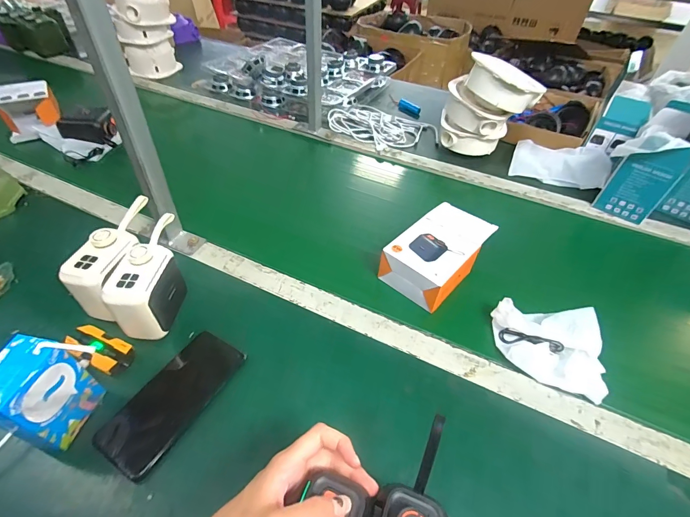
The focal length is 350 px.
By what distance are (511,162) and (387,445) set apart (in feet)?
2.096

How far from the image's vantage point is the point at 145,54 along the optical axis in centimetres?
101.5

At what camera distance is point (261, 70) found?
0.944m

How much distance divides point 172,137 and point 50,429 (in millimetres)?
999

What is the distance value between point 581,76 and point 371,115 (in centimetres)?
159.9

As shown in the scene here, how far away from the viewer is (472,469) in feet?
1.178

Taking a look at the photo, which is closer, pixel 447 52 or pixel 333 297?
pixel 333 297

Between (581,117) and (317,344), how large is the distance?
0.836m

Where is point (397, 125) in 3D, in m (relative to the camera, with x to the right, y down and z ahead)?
(0.132, -0.333, 0.884)

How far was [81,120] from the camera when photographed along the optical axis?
2.454 ft

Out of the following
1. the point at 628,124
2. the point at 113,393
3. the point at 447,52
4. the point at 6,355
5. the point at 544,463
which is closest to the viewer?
the point at 6,355

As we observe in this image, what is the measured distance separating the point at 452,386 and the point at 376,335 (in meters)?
0.110

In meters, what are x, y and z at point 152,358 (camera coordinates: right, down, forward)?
(-0.233, 0.121, 0.429)

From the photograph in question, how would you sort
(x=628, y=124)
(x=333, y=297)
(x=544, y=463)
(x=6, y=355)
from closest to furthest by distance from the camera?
(x=6, y=355), (x=544, y=463), (x=333, y=297), (x=628, y=124)

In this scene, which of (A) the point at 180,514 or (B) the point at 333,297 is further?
(B) the point at 333,297

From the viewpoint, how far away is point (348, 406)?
402 mm

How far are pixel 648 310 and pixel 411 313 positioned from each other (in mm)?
543

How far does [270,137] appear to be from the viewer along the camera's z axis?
107.7 centimetres

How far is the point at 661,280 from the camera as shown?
757 mm

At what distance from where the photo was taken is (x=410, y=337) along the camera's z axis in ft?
1.535

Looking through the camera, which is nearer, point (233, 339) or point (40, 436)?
point (40, 436)

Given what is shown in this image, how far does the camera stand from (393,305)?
1.036 meters

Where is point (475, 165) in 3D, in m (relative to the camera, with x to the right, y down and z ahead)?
(0.297, -0.212, 0.803)
